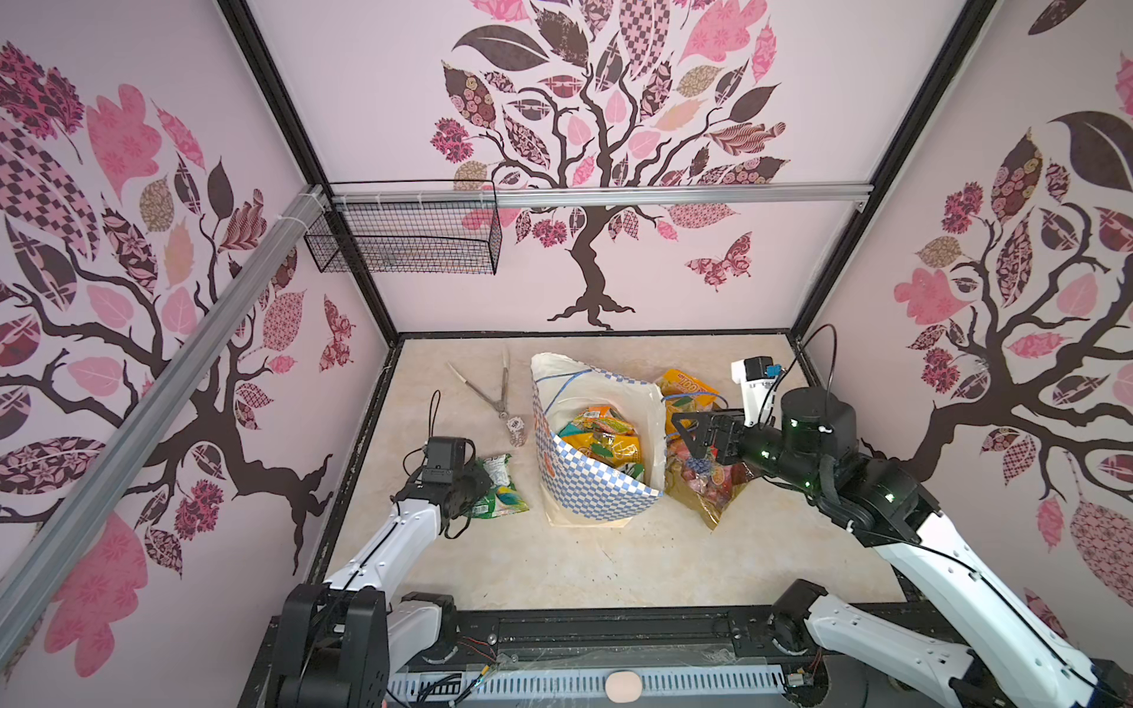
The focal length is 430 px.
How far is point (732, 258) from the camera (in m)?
1.114
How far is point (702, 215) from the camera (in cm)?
101.3
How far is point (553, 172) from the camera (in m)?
0.927
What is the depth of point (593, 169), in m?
0.921
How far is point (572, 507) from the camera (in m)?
0.812
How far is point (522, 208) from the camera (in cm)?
99.5
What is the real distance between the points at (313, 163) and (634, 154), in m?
0.654
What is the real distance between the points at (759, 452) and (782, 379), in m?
0.098
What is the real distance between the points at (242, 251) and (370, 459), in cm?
50.2
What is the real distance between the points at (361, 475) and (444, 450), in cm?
40.1
